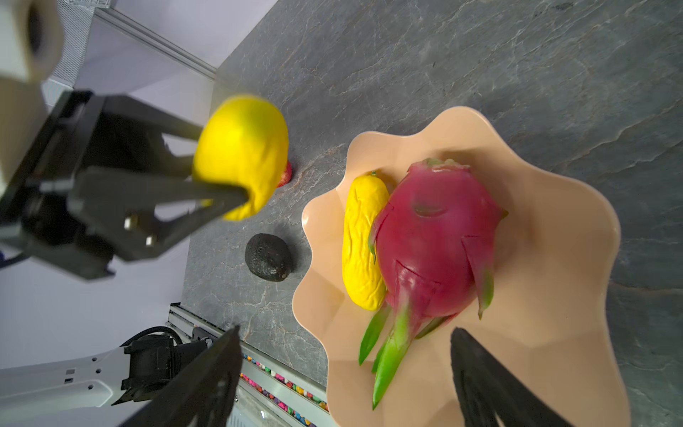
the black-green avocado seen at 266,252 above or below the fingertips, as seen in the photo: above
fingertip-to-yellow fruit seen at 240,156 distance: 10.4 centimetres
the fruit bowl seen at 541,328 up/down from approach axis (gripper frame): down: 4.8 centimetres
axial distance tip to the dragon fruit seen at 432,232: 6.2 centimetres
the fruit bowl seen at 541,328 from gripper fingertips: 14.4 centimetres
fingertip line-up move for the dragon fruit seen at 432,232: right: 5.5 centimetres, up: 0.8 centimetres
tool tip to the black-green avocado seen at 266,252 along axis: 22.1 centimetres
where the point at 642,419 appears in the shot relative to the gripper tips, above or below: below
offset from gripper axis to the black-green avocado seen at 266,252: left: 11.0 centimetres, down: 12.5 centimetres
